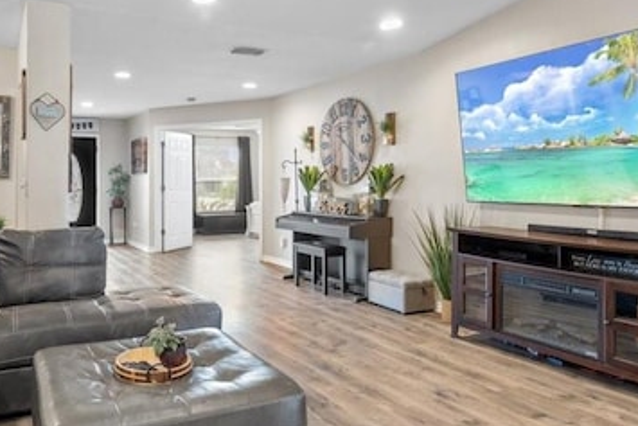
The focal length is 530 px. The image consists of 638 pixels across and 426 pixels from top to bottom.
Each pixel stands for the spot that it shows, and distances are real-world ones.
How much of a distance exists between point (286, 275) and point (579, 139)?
12.1ft

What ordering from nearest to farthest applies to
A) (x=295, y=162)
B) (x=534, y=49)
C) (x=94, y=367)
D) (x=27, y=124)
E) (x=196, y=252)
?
(x=94, y=367) < (x=27, y=124) < (x=534, y=49) < (x=295, y=162) < (x=196, y=252)

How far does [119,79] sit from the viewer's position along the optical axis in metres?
5.81

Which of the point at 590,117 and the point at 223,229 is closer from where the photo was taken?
the point at 590,117

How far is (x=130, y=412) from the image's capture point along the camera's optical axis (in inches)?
64.4

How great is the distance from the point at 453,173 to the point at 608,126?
136 centimetres

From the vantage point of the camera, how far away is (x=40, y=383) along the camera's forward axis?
1819 millimetres

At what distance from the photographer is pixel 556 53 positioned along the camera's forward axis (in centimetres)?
394

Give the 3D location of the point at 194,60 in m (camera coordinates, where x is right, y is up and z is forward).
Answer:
(-1.26, 1.54, 5.11)

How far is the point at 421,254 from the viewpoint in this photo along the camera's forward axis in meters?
5.25

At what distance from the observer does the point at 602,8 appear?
379 cm

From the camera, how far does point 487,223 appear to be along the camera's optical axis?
4.63 m

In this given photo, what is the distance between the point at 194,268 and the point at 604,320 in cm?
482

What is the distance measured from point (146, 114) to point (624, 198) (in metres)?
6.69

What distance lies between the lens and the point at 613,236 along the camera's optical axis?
142 inches

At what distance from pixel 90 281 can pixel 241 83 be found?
389 centimetres

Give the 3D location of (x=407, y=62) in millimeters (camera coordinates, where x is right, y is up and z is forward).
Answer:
(808, 1477, 5316)

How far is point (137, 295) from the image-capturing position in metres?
3.14

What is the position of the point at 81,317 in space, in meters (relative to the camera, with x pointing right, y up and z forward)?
(-1.25, -0.55, 2.64)

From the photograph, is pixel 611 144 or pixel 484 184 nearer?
pixel 611 144

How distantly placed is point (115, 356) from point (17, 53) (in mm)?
3548

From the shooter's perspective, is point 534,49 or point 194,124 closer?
point 534,49

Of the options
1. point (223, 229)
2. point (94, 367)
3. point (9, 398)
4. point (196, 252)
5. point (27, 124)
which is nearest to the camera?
point (94, 367)
